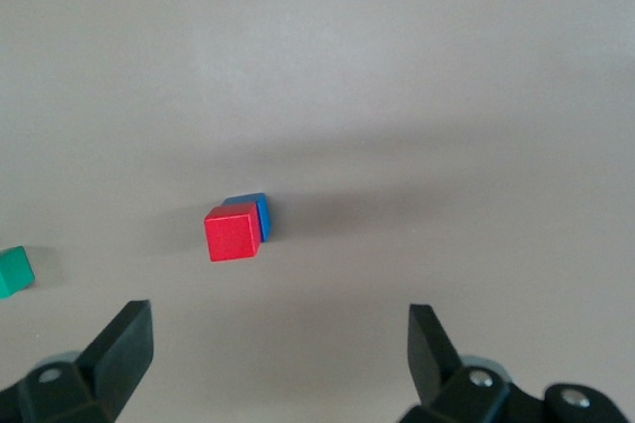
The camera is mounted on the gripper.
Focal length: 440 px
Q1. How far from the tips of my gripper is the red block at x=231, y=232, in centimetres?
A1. 30 cm

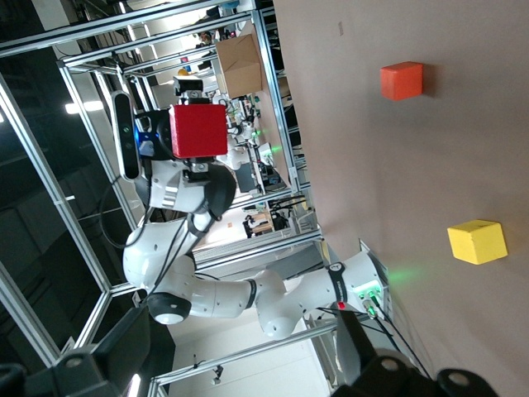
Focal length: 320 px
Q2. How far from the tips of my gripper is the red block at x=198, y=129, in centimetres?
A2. 27 cm

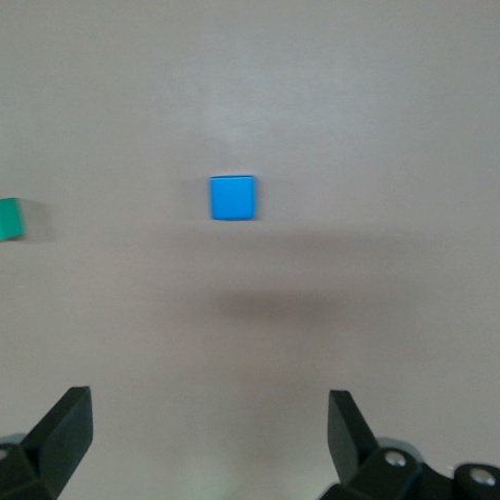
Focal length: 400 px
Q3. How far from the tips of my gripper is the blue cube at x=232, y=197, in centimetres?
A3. 33 cm

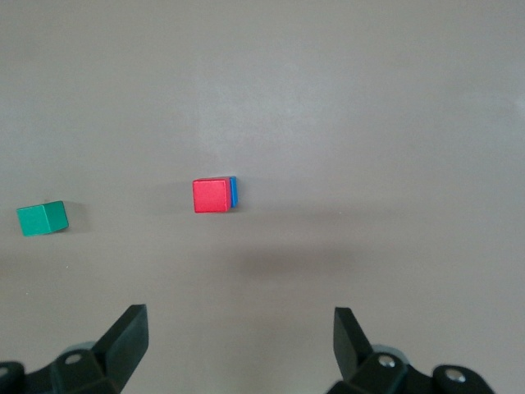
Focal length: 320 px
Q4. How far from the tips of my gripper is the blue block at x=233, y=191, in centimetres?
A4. 37 cm

